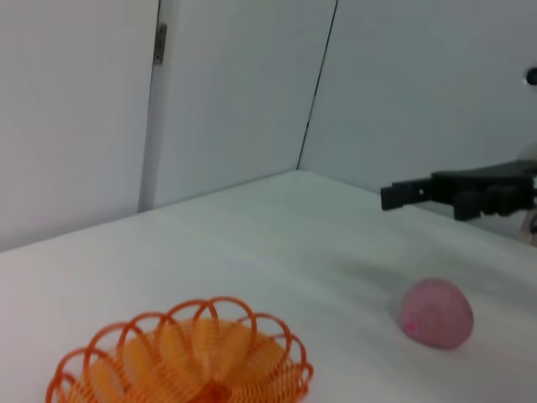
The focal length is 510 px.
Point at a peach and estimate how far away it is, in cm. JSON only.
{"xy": [436, 313], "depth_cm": 45.8}
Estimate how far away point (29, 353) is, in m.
0.366
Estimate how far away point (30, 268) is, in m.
0.471
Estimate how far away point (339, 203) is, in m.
0.821
